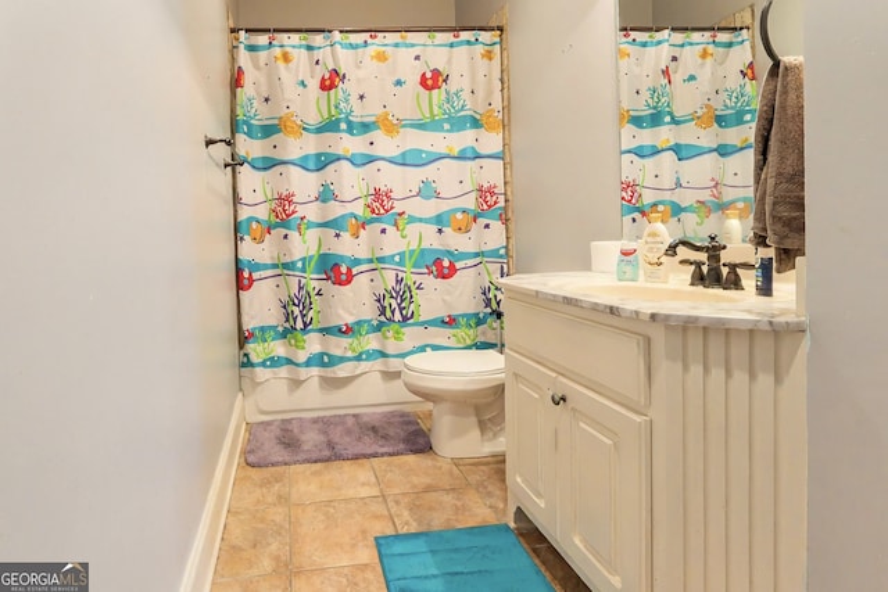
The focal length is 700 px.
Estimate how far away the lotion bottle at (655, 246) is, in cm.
211.7
